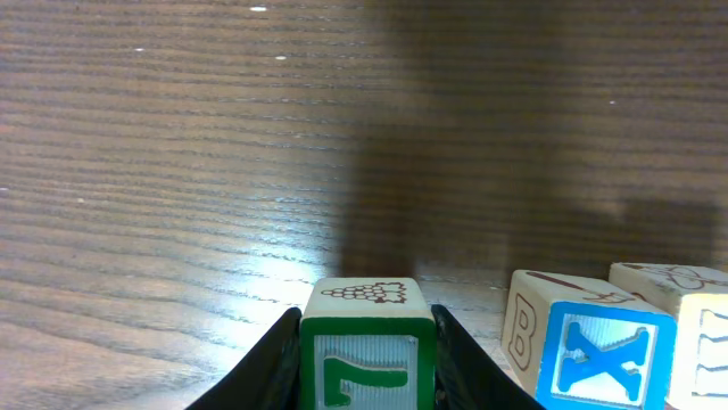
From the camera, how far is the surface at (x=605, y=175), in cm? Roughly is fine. around 12cm
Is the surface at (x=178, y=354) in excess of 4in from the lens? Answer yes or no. yes
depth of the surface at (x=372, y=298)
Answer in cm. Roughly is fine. around 9cm
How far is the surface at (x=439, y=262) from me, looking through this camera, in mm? around 123mm
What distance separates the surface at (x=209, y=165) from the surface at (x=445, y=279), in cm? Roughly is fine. around 9cm
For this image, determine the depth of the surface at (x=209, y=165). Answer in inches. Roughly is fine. around 5in
